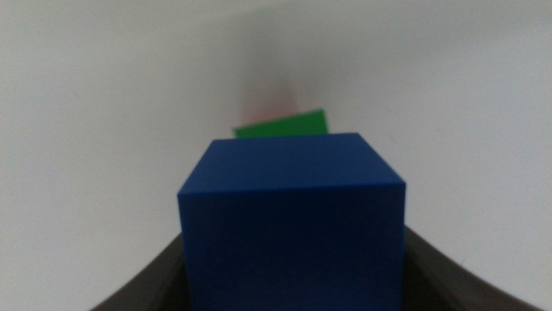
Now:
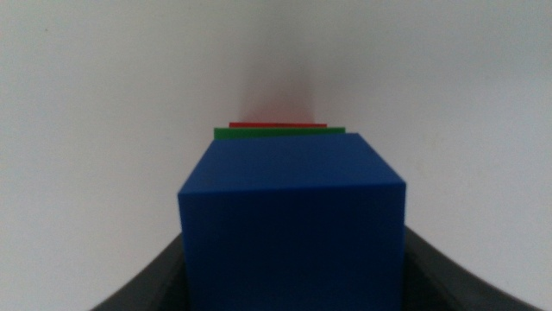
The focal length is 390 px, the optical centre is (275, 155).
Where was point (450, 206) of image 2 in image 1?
[419, 159]
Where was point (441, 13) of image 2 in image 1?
[376, 13]
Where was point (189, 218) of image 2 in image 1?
on the gripper
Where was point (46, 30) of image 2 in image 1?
[72, 91]
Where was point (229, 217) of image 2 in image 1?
moved
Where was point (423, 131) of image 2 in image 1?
[385, 106]
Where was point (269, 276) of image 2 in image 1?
moved
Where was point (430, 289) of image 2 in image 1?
on the gripper
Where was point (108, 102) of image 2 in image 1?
[133, 137]
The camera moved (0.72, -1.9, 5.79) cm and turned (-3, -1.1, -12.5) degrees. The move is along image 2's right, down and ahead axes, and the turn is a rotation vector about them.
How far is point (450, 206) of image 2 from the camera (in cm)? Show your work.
Match in image 1: (419, 159)
Lens distortion: small
Corrected for the turn = (419, 159) rotated by (3, 1.1, 12.5) degrees = (425, 171)
Parallax in y = 171 − 206 = -35 px
Pixels from centre = 171 − 155 = 16 px
Depth = (focal length × move down − pixels from centre × move ahead) ÷ parallax = (390 × (-1.9) − 16 × 5.79) ÷ (-35) = (-741 − 92.64) ÷ (-35) = -833.64 ÷ (-35) = 23.8 cm
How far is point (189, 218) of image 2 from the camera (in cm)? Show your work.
Match in image 1: it moves with the camera, so can't triangulate
Depth by eye ≈ 9.7 cm
